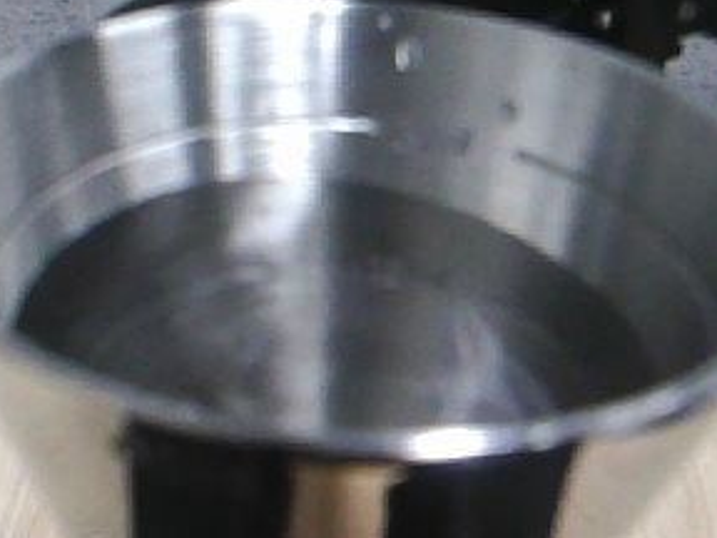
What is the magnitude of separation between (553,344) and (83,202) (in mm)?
36

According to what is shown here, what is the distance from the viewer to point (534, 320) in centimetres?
8.7

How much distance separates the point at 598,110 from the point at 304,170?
0.86 inches

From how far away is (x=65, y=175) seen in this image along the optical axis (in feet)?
0.29

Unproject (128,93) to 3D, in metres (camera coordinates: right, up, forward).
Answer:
(-0.017, 0.013, 0.089)

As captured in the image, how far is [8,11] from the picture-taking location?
1.358ft

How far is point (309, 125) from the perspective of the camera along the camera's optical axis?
3.57 inches

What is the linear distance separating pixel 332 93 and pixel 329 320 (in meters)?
0.02

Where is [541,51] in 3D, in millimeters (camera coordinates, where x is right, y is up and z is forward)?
(12, 15, 85)

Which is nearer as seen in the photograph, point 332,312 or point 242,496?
point 242,496

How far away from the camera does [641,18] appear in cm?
16.4

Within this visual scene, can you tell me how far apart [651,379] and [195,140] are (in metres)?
0.04

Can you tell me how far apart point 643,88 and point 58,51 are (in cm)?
4.1

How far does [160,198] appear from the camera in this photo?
91mm

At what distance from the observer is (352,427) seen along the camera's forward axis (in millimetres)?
86

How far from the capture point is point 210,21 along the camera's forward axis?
0.292ft

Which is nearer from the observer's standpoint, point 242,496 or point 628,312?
point 242,496

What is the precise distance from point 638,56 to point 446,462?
0.13 m

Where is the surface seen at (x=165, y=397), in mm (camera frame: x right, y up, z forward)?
(-14, -9, 86)

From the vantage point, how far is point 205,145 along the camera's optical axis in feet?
0.30
